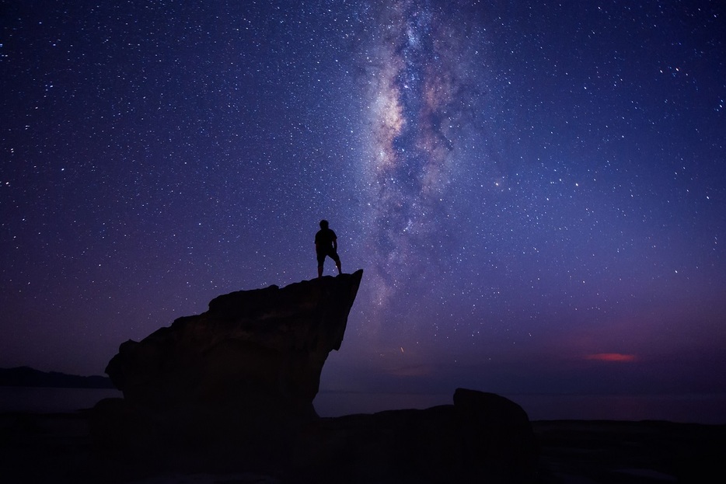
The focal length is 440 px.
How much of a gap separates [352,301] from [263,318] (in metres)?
4.22

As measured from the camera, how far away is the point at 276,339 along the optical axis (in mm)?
17578

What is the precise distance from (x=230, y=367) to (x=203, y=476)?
4.33m

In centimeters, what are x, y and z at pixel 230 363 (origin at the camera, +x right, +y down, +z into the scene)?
(-538, 493, 1769)

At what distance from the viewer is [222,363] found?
57.9ft

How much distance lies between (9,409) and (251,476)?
156 feet

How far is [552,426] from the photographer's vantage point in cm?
2983

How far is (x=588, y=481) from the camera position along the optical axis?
48.1ft

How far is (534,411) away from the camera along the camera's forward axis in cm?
7125

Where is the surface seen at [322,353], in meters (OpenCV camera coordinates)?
(-1.79, 4.92, 19.14)

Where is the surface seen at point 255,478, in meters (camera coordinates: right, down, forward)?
(-3.47, 7.63, 14.02)

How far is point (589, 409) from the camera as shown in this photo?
7631 cm

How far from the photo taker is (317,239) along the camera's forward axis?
62.7 feet

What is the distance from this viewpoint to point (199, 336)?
18.1m

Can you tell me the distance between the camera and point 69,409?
54.2 metres
